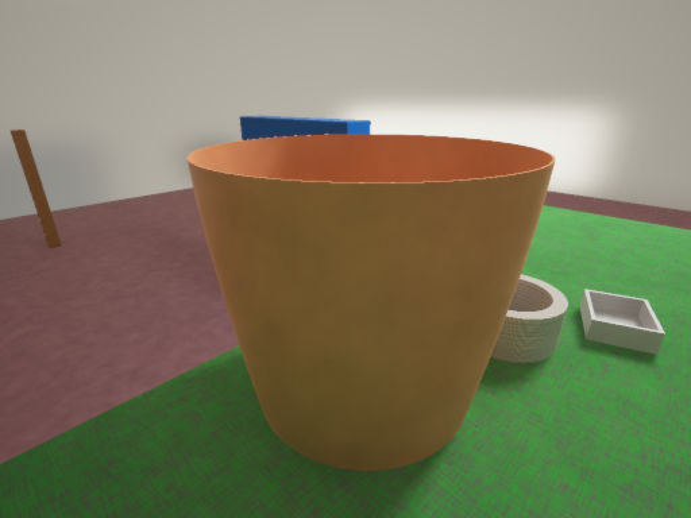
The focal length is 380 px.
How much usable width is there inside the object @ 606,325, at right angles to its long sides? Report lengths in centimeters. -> about 5.2cm
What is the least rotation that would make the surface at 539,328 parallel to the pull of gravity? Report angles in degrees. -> about 0°
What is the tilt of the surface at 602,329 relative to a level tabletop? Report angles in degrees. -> about 89°
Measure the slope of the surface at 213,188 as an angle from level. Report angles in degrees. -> about 86°
